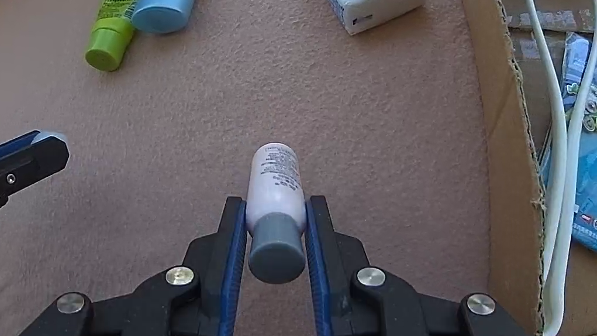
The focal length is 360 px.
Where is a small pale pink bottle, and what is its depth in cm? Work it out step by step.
Location: (276, 186)
Edges: (245, 213), (306, 213)
Span in pixels = 306 − 245 = 61 px
True span ≈ 1.9 cm
Distance from the camera = focal length × true span ÷ span in pixels = 360 × 1.9 ÷ 61 = 11.2 cm
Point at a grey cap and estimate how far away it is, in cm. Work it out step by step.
Location: (276, 249)
Edges: (251, 248), (302, 248)
Span in pixels = 302 − 251 = 51 px
True span ≈ 1.4 cm
Distance from the camera = focal length × true span ÷ span in pixels = 360 × 1.4 ÷ 51 = 9.9 cm
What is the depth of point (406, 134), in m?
0.17
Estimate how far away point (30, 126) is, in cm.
25.4
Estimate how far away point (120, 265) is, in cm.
17.9
